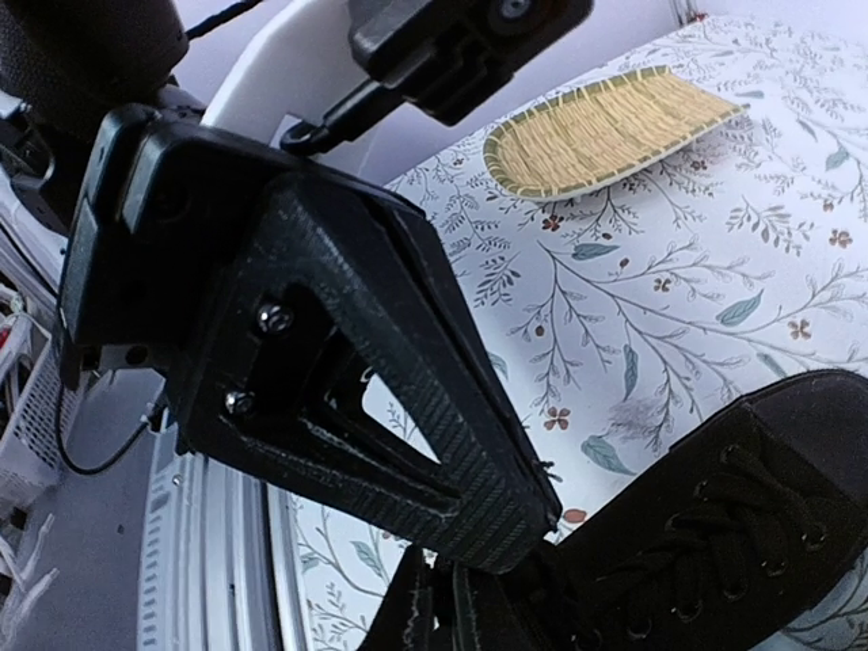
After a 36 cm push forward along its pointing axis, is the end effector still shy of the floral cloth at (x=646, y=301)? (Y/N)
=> N.
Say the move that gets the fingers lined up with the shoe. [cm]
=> right by 9.6; down by 2.0
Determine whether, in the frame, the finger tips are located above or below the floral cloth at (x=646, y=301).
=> Below.
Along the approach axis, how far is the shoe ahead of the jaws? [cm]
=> 1.3
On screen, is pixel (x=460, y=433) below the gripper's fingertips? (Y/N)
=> N.
